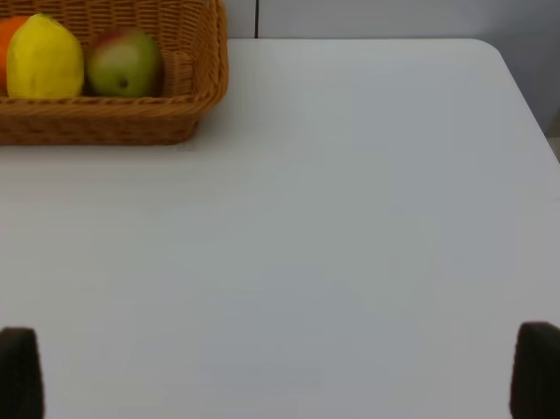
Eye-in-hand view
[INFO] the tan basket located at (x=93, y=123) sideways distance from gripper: 5.9 in left
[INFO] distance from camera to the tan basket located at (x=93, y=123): 20.5 in
